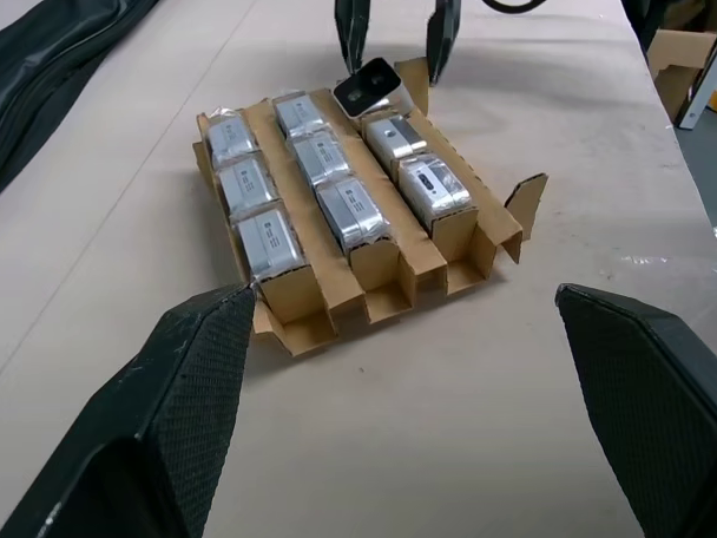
Out of the surface at [143, 242] and the surface at [104, 387], the one further from the camera is the surface at [143, 242].
Along the camera's viewing axis, the surface at [383, 228] is twenty-two centimetres out.
distance from the surface at [383, 228] to the surface at [143, 242] is roughly sixteen centimetres
Relative to the camera, the surface at [518, 244] sits at a depth of twenty-three centimetres.
The distance between the lens and the surface at [629, 176] is twenty-nine centimetres.
